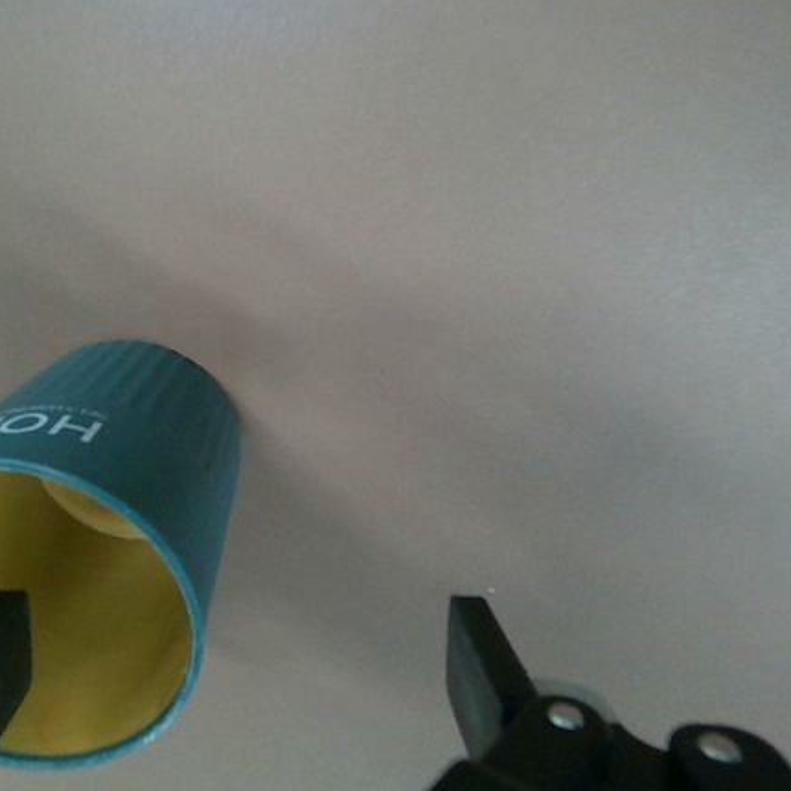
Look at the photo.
gap fingertips the teal cup: 4.2 inches.
